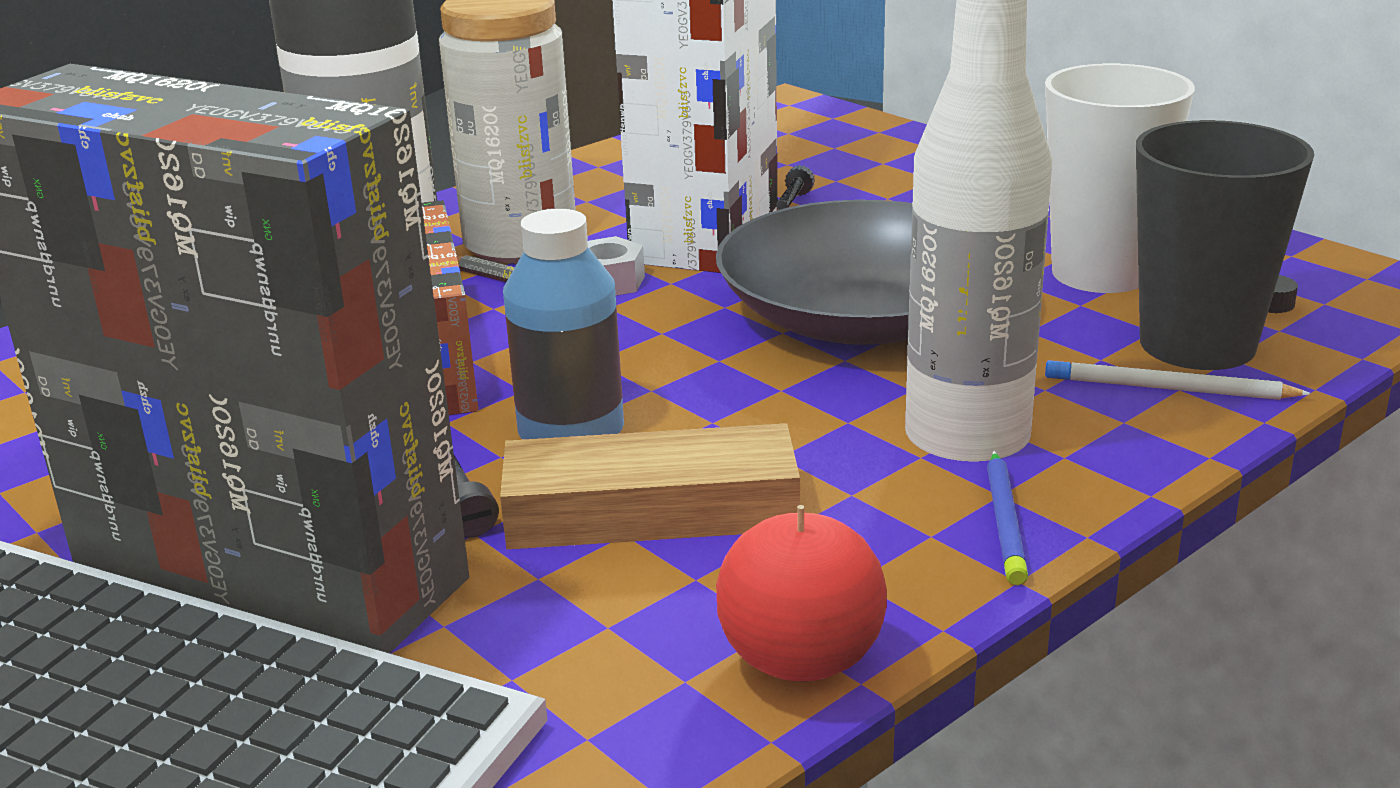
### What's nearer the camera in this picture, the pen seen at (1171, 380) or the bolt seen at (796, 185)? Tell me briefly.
Looks like the pen.

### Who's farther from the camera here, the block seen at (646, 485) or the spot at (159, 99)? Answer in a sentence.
The block seen at (646, 485) is further.

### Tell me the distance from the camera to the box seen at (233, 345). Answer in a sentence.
That's 56.1 centimeters.

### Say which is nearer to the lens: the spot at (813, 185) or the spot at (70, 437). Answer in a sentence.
That's the spot at (70, 437).

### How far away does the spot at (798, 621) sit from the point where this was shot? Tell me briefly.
Somewhere near 55.0 centimeters.

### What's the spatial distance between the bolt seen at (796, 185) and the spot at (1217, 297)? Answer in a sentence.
I'd say 32.1 centimeters.

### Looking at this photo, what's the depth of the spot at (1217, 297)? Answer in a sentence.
It's roughly 76.6 centimeters from the lens.

